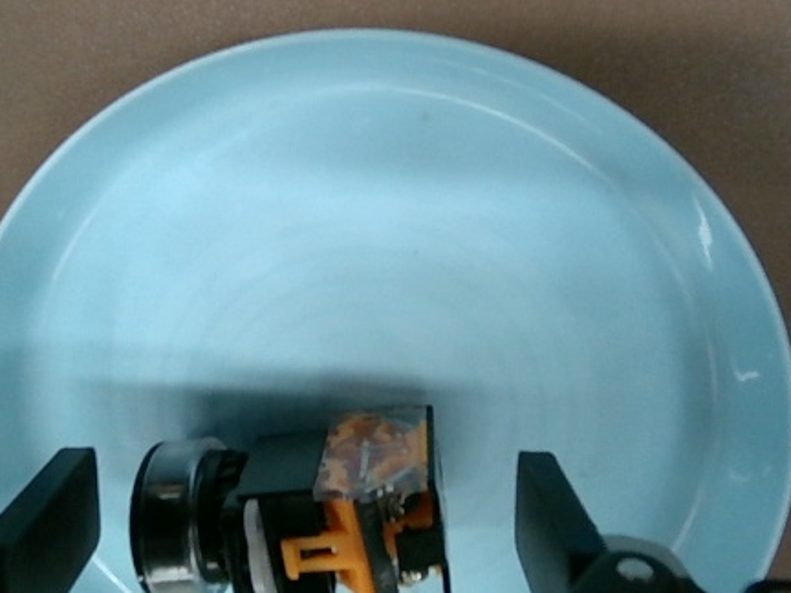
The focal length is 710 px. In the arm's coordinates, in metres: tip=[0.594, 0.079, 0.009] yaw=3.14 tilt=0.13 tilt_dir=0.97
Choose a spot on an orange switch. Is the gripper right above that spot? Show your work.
Orange switch: at (337, 517)
Going straight down, the gripper lands at: (307, 490)
Gap right in the image ≈ 0.009 m
Gap up in the image ≈ 0.006 m, after correcting for the viewing angle (in raw pixels, the point is below the landing spot)
Image right, in the arm's axes = (cos(yaw), sin(yaw)) = (cos(3.14), sin(3.14)) = (-1.000, 0.002)
Image up, in the arm's axes = (-sin(yaw), cos(yaw)) = (-0.002, -1.000)
Move = gap right × image right + gap up × image up = 0.009 × (-1.000, 0.002) + 0.006 × (-0.002, -1.000) = (-0.009, -0.006) m
Target = tip + move = (0.594, 0.079) + (-0.009, -0.006) = (0.585, 0.073) m
Distance to move = √((-0.009)² + (-0.006)²) = 0.011 m
Lined up (within 0.02 m)? 0.011 < 0.02, so yes
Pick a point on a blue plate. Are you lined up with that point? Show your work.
Blue plate: at (365, 216)
Going straight down, the gripper lands at: (307, 490)
Gap right in the image ≈ 0.014 m
Gap up in the image ≈ 0.062 m
Image right, in the arm's axes = (cos(yaw), sin(yaw)) = (cos(3.14), sin(3.14)) = (-1.000, 0.002)
Image up, in the arm's axes = (-sin(yaw), cos(yaw)) = (-0.002, -1.000)
Move = gap right × image right + gap up × image up = 0.014 × (-1.000, 0.002) + 0.062 × (-0.002, -1.000) = (-0.014, -0.062) m
Target = tip + move = (0.594, 0.079) + (-0.014, -0.062) = (0.580, 0.017) m
Distance to move = √((-0.014)² + (-0.062)²) = 0.064 m
Lined up (within 0.02 m)? 0.064 ≥ 0.02, so no
